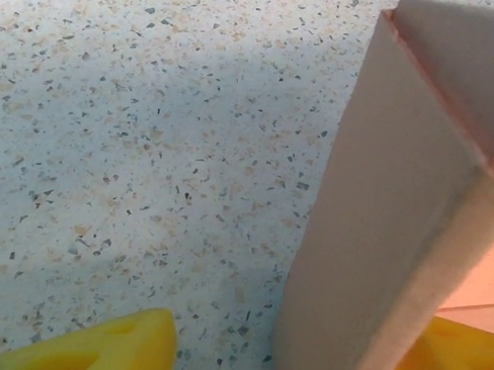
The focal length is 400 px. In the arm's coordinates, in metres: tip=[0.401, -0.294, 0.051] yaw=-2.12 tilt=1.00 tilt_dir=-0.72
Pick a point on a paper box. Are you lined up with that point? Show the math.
Paper box: at (462, 171)
Going straight down, the gripper lands at: (251, 347)
Offset right in the picture ~ 0.006 m
Offset up in the picture ~ 0.008 m
Picture right, in the arm's axes = (cos(yaw), sin(yaw)) = (cos(-2.12), sin(-2.12)) = (-0.522, -0.853)
Picture up, in the arm's axes = (-sin(yaw), cos(yaw)) = (0.853, -0.522)
Move = offset right * picture right + offset up * picture up = 0.006 * (-0.522, -0.853) + 0.008 * (0.853, -0.522) = (0.004, -0.009) m
Goal = tip + move = (0.401, -0.294) + (0.004, -0.009) = (0.405, -0.303) m
Length of the move = sqrt(0.004**2 + (-0.009)**2) = 0.010 m
Lined up (within 0.02 m)? 0.010 < 0.02, so yes
